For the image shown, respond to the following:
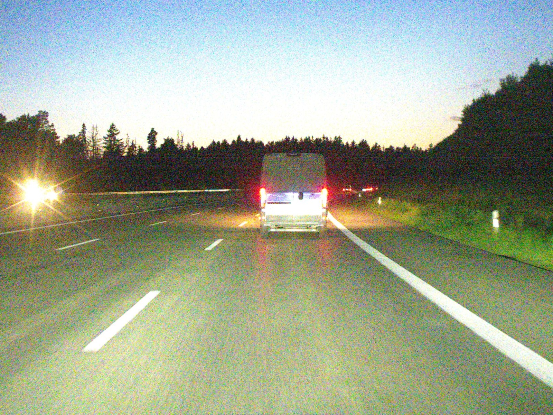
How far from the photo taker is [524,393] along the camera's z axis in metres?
8.85

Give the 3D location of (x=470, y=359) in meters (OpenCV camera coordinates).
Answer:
(1.76, 1.37, 10.80)

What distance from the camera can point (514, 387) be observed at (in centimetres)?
924

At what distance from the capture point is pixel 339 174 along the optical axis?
3362 cm

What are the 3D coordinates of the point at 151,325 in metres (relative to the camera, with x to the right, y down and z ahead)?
(-1.37, 1.29, 12.95)

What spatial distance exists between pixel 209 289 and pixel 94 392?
865cm

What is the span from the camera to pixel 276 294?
662 inches

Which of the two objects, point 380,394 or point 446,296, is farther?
point 446,296

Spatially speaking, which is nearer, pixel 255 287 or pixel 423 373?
pixel 423 373

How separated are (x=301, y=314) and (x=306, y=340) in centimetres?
228

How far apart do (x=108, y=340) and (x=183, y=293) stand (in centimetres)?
505

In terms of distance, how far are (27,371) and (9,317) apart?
4035 mm

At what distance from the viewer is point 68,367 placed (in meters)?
9.95

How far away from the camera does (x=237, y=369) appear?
32.8ft

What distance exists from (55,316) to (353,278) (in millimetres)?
7008

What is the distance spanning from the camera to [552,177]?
45.6 meters

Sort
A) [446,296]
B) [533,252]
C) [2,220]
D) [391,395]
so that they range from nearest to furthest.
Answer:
[391,395] → [446,296] → [533,252] → [2,220]

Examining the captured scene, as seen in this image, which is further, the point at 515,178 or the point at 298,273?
the point at 515,178

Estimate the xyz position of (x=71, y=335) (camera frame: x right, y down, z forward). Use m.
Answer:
(-2.07, 1.29, 11.94)

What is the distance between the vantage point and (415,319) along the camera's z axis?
45.6ft

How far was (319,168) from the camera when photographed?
3358 cm

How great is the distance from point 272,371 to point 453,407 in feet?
6.84

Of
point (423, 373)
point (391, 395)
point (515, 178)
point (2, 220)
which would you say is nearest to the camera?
point (391, 395)
